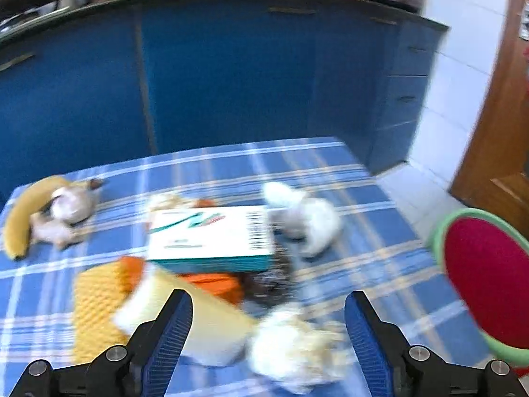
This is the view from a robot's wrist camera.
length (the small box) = 92 millimeters
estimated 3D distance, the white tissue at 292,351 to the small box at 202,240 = 98 millimeters
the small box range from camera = 205 millimeters
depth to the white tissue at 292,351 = 166 millimeters
